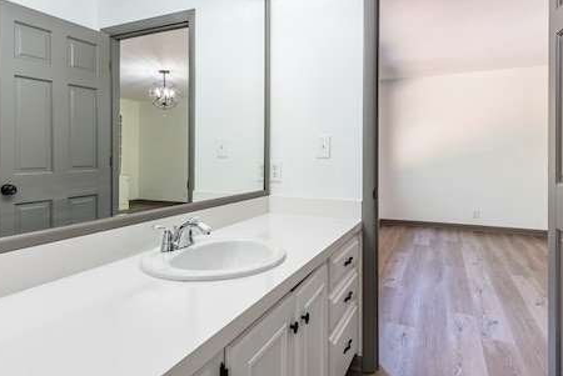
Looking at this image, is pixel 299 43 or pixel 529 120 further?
pixel 529 120

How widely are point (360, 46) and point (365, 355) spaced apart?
1534mm

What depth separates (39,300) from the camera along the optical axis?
78 centimetres

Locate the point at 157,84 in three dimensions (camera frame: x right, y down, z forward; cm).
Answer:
(-48, -40, 143)

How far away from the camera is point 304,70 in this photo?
6.68ft

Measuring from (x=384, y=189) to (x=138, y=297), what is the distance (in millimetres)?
5811

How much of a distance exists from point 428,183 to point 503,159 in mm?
985

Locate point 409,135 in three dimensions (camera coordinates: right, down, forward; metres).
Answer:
(1.93, -0.81, 6.05)

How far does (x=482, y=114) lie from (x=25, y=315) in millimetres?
6066

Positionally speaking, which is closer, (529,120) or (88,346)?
(88,346)

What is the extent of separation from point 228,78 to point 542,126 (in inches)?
198

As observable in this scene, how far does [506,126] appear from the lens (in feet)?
18.2

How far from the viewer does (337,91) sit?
1971 mm

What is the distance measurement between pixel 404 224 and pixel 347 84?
182 inches

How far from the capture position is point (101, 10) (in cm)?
112

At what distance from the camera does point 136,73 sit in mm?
1294

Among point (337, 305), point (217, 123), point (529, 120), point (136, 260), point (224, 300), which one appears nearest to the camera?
point (224, 300)

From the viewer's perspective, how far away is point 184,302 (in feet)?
2.58

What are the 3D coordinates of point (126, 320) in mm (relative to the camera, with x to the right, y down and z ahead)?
(-292, 250, 695)

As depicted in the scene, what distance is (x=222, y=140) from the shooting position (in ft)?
5.99

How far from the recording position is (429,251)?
4.56 meters

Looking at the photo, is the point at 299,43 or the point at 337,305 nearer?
the point at 337,305

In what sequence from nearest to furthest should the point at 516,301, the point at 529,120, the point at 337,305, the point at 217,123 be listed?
the point at 337,305
the point at 217,123
the point at 516,301
the point at 529,120
